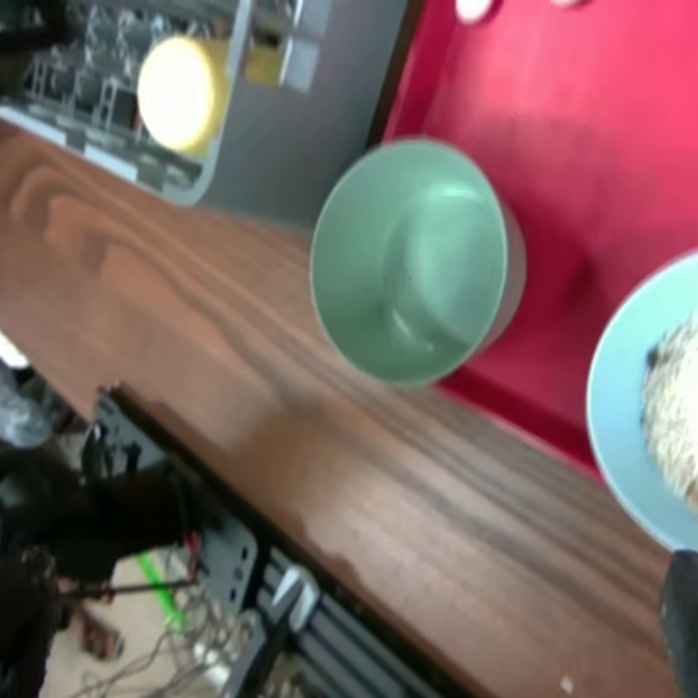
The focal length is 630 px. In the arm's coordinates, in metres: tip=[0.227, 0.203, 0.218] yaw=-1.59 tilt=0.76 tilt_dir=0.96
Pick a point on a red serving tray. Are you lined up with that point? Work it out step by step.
Red serving tray: pixel (671, 125)
Where the gripper would land, going straight down: (676, 419)
Gap right in the picture ≈ -0.006 m
Gap up in the picture ≈ 0.127 m
Picture right, in the arm's axes = (cos(yaw), sin(yaw)) = (cos(-1.59), sin(-1.59)) = (-0.019, -1.000)
Picture up, in the arm's axes = (-sin(yaw), cos(yaw)) = (1.000, -0.019)
Move = gap right * picture right + gap up * picture up = -0.006 * (-0.019, -1.000) + 0.127 * (1.000, -0.019) = (0.127, 0.004) m
Goal = tip + move = (0.227, 0.203) + (0.127, 0.004) = (0.354, 0.207) m
Distance to move = sqrt(0.127^2 + 0.004^2) = 0.127 m
Lined up (within 0.02 m)? 0.127 >= 0.02, so no
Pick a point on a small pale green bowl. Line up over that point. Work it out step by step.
Small pale green bowl: pixel (417, 241)
Where the gripper would land, going straight down: (676, 419)
Gap right in the picture ≈ -0.139 m
Gap up in the picture ≈ 0.086 m
Picture right, in the arm's axes = (cos(yaw), sin(yaw)) = (cos(-1.59), sin(-1.59)) = (-0.019, -1.000)
Picture up, in the arm's axes = (-sin(yaw), cos(yaw)) = (1.000, -0.019)
Move = gap right * picture right + gap up * picture up = -0.139 * (-0.019, -1.000) + 0.086 * (1.000, -0.019) = (0.089, 0.137) m
Goal = tip + move = (0.227, 0.203) + (0.089, 0.137) = (0.316, 0.340) m
Distance to move = sqrt(0.089^2 + 0.137^2) = 0.163 m
Already lined up (within 0.02 m)? 0.163 >= 0.02, so no
